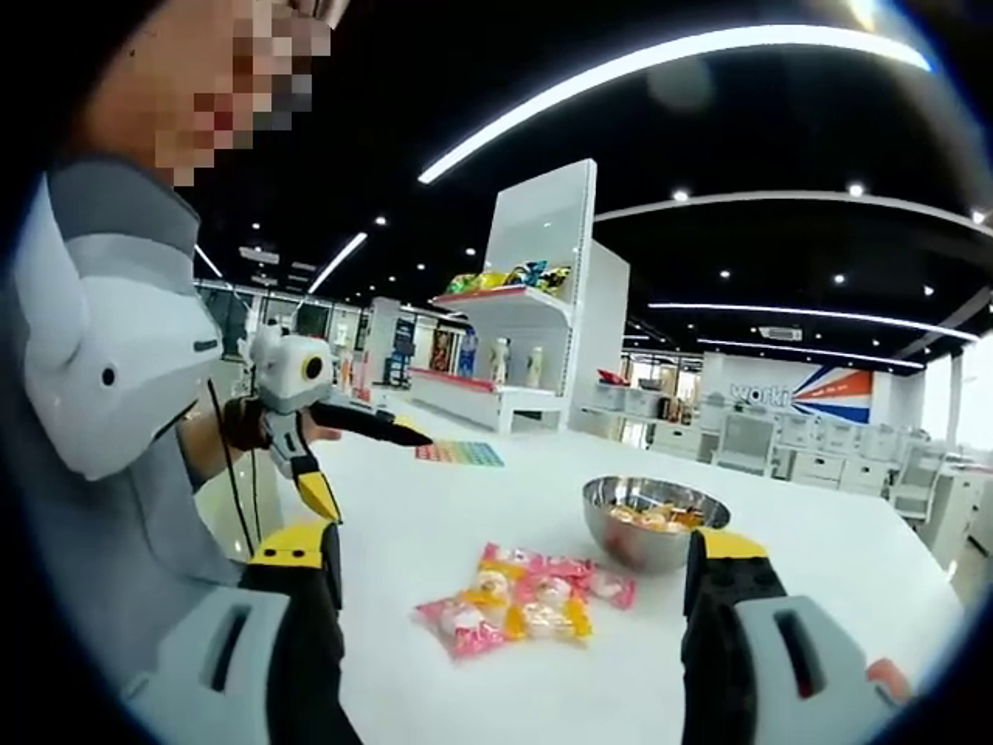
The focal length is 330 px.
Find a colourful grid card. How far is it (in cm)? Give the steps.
Position in the image: (461, 453)
Edge pixels: (416, 450), (497, 455)
Size in the image = sqrt((497 - 416)^2 + (455 - 450)^2) = 81 px
Physical size: about 20.6 cm
Depth = focal length * physical size / size in the image = 330 * 20.6 / 81 = 83.9 cm
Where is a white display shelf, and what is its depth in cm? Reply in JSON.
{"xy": [520, 311], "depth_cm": 139.6}
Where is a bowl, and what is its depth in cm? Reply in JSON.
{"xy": [636, 547], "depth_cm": 29.3}
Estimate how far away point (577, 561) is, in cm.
31.8
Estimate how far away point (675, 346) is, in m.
5.639
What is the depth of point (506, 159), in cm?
261.6
